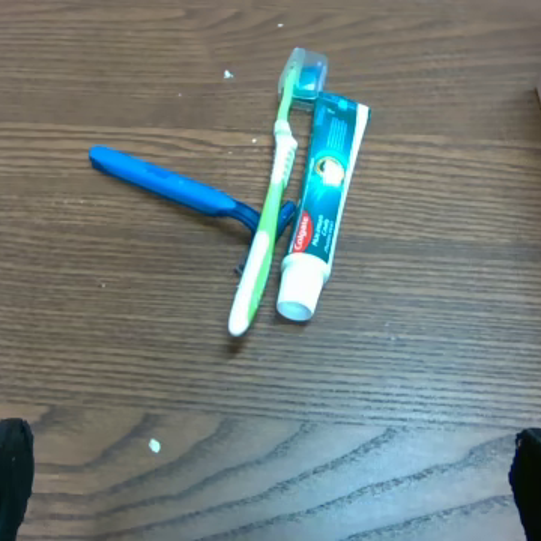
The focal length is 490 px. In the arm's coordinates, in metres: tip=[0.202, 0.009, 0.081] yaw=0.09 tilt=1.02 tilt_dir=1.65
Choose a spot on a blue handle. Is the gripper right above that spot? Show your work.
Blue handle: pixel (136, 172)
Going straight down, the gripper lands at: (270, 506)
Gap right in the image ≈ -0.069 m
Gap up in the image ≈ 0.149 m
Image right, in the arm's axes = (cos(yaw), sin(yaw)) = (cos(0.09), sin(0.09)) = (0.996, 0.090)
Image up, in the arm's axes = (-sin(yaw), cos(yaw)) = (-0.090, 0.996)
Move = gap right · image right + gap up · image up = -0.069 · (0.996, 0.090) + 0.149 · (-0.090, 0.996) = (-0.082, 0.142) m
New position = tip + move = (0.202, 0.009) + (-0.082, 0.142) = (0.120, 0.151) m
Length of the move = √((-0.082)² + 0.142²) = 0.164 m
Lined up (within 0.02 m)? 0.164 ≥ 0.02, so no
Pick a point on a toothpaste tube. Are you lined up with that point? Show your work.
Toothpaste tube: pixel (340, 122)
Going straight down, the gripper lands at: (270, 506)
Gap right in the image ≈ 0.034 m
Gap up in the image ≈ 0.183 m
Image right, in the arm's axes = (cos(yaw), sin(yaw)) = (cos(0.09), sin(0.09)) = (0.996, 0.090)
Image up, in the arm's axes = (-sin(yaw), cos(yaw)) = (-0.090, 0.996)
Move = gap right · image right + gap up · image up = 0.034 · (0.996, 0.090) + 0.183 · (-0.090, 0.996) = (0.017, 0.185) m
New position = tip + move = (0.202, 0.009) + (0.017, 0.185) = (0.219, 0.194) m
Length of the move = √(0.017² + 0.185²) = 0.186 m
Lined up (within 0.02 m)? 0.186 ≥ 0.02, so no
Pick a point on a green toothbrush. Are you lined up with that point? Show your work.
Green toothbrush: pixel (307, 66)
Going straight down, the gripper lands at: (270, 506)
Gap right in the image ≈ 0.018 m
Gap up in the image ≈ 0.237 m
Image right, in the arm's axes = (cos(yaw), sin(yaw)) = (cos(0.09), sin(0.09)) = (0.996, 0.090)
Image up, in the arm's axes = (-sin(yaw), cos(yaw)) = (-0.090, 0.996)
Move = gap right · image right + gap up · image up = 0.018 · (0.996, 0.090) + 0.237 · (-0.090, 0.996) = (-0.003, 0.238) m
New position = tip + move = (0.202, 0.009) + (-0.003, 0.238) = (0.199, 0.247) m
Length of the move = √((-0.003)² + 0.238²) = 0.238 m
Lined up (within 0.02 m)? 0.238 ≥ 0.02, so no
